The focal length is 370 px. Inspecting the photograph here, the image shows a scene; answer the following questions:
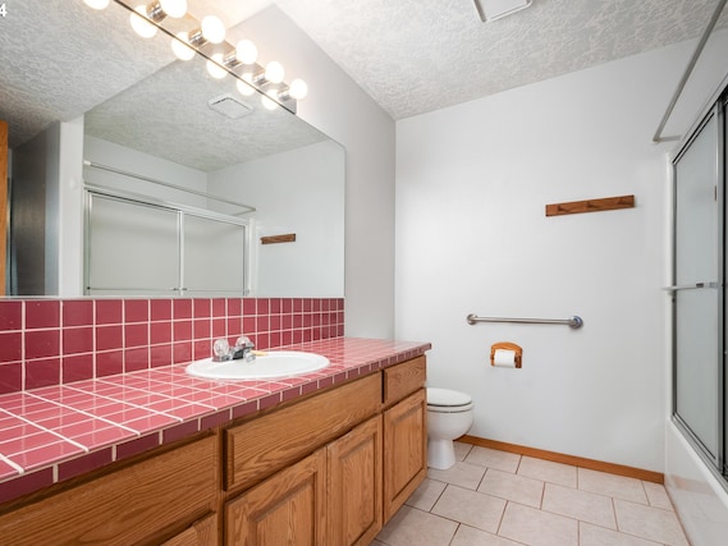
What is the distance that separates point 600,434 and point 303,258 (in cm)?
194

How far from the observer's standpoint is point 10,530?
1.61ft

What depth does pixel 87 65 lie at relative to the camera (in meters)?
1.02

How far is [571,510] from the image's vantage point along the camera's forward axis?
1.74m

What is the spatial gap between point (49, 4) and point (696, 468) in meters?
2.59

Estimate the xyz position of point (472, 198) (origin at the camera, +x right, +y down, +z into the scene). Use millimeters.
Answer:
(735, -502, 2508)

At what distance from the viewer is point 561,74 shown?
2254 millimetres

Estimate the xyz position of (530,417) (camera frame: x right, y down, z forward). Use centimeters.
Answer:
(103, 90, 230)

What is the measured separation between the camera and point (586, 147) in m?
2.19

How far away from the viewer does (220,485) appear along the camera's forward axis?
0.80m

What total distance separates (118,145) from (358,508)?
1.43 m

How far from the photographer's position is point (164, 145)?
1246mm

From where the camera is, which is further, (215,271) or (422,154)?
(422,154)

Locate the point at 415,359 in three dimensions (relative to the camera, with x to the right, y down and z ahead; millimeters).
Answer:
(237, 405, 1720)

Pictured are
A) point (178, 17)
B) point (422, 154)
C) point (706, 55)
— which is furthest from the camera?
point (422, 154)

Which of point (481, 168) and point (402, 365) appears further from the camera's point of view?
point (481, 168)

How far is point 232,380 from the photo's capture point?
102cm

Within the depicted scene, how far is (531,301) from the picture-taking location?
90.6 inches

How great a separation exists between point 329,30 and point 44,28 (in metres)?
1.27

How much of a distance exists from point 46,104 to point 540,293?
2.40m

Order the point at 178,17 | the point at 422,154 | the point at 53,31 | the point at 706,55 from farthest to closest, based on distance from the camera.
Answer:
the point at 422,154 → the point at 706,55 → the point at 178,17 → the point at 53,31

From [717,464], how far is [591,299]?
3.24ft

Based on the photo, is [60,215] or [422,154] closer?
[60,215]
